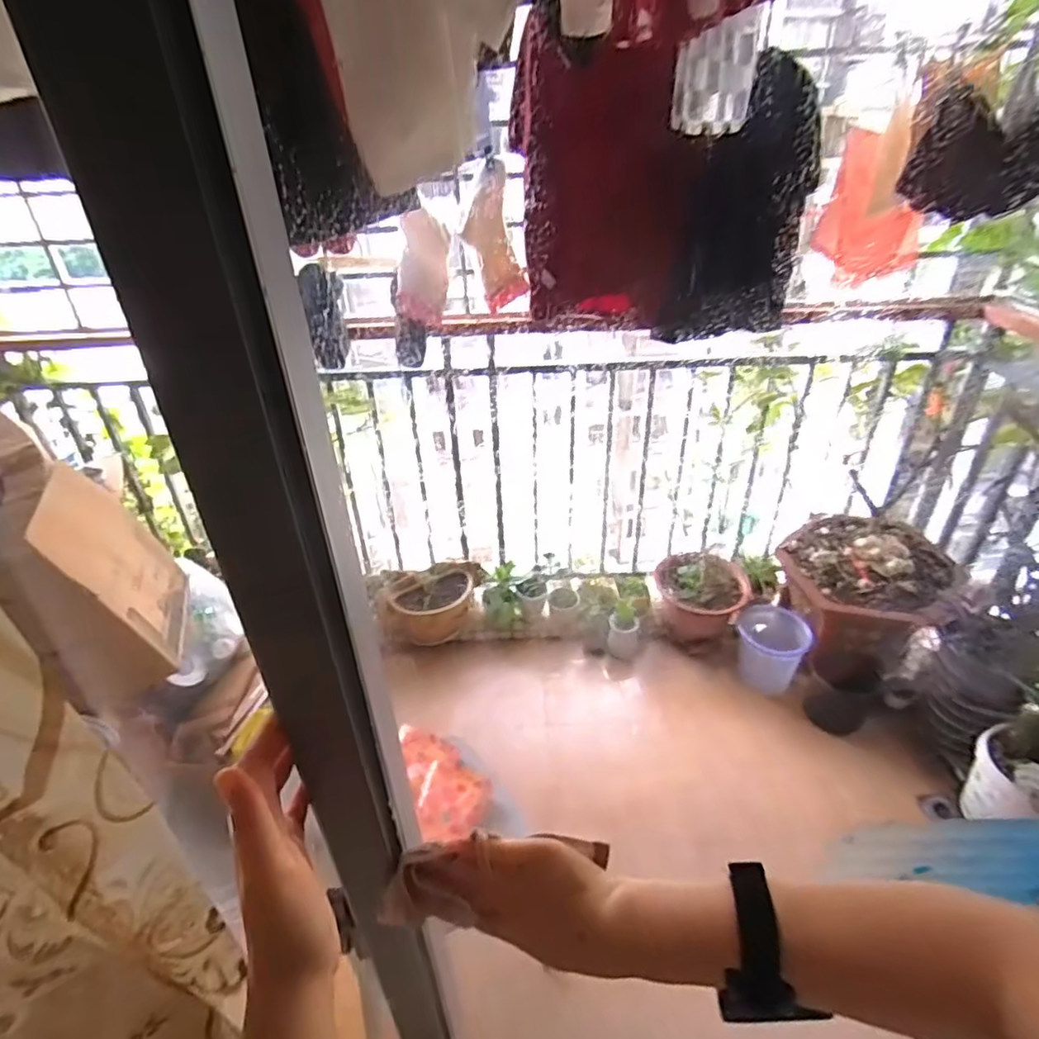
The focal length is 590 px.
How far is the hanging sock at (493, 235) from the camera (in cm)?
163.9
